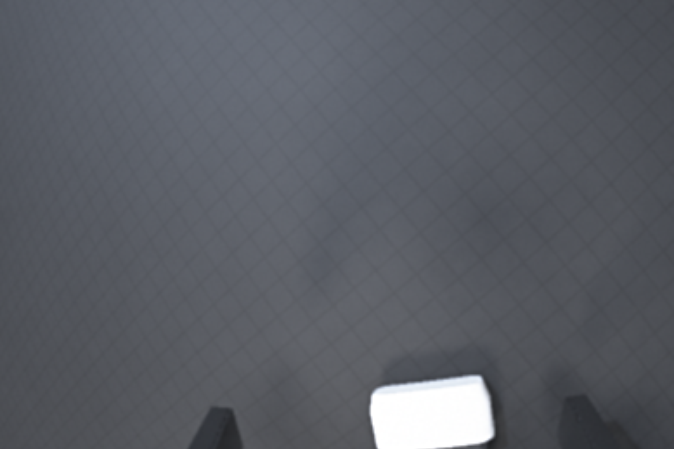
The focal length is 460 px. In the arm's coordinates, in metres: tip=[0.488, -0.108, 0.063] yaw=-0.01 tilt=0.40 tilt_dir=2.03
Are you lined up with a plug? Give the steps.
Plug: at (434, 427)
Where the gripper would land: (412, 403)
Error right in the picture ~ 0.007 m
Error up in the picture ~ -0.008 m
Picture right, in the arm's axes = (cos(yaw), sin(yaw)) = (cos(-0.01), sin(-0.01)) = (1.000, -0.010)
Picture up, in the arm's axes = (-sin(yaw), cos(yaw)) = (0.010, 1.000)
Move = error right * picture right + error up * picture up = 0.007 * (1.000, -0.010) + (-0.008) * (0.010, 1.000) = (0.007, -0.008) m
New position = tip + move = (0.488, -0.108) + (0.007, -0.008) = (0.495, -0.116) m
Length of the move = sqrt(0.007**2 + (-0.008)**2) = 0.011 m
Lined up (within 0.02 m)? 0.011 < 0.02, so yes
